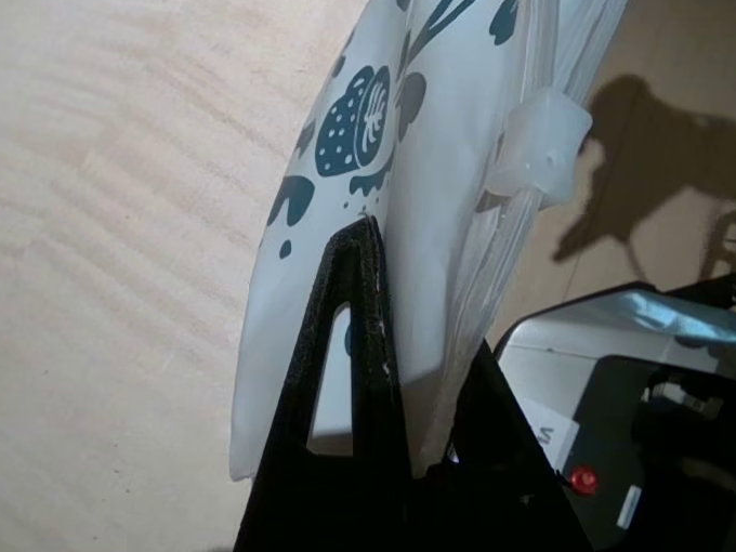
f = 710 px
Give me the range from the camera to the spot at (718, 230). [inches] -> The camera is 42.4 in from the spot at (718, 230).
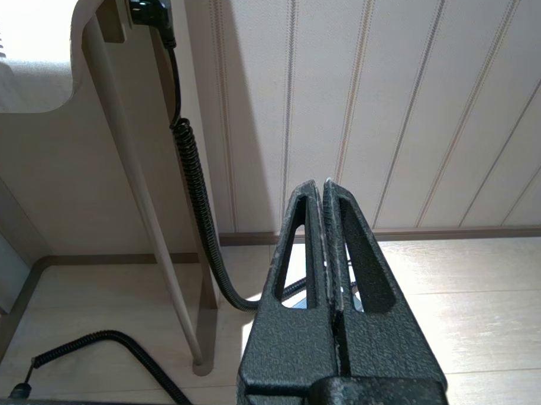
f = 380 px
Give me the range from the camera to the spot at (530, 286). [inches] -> The camera is 37.7 in from the spot at (530, 286).
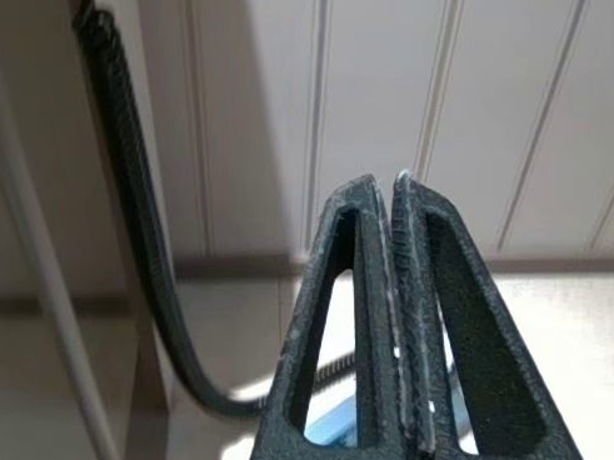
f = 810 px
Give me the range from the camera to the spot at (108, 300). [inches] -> The camera is 39.7 in from the spot at (108, 300).
